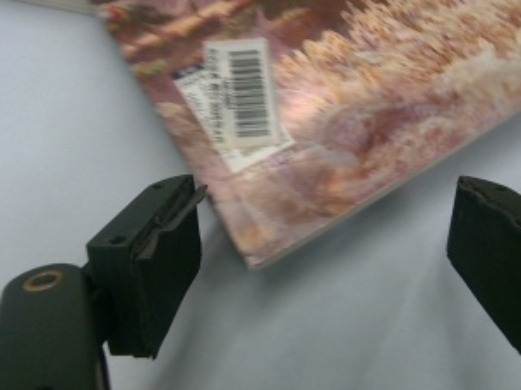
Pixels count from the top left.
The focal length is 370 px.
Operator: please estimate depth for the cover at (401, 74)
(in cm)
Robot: 11.7 cm.
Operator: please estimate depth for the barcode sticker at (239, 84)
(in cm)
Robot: 11.2 cm.
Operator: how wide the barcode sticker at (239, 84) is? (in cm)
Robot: 2.0 cm.
